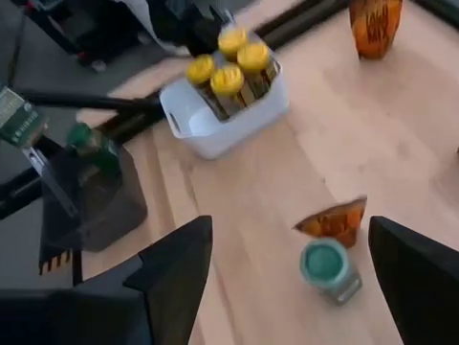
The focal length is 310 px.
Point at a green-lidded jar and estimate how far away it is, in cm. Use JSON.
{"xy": [329, 271], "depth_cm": 27.7}
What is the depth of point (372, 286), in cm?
35.5
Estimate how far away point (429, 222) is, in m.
0.366
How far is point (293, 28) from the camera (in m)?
0.600
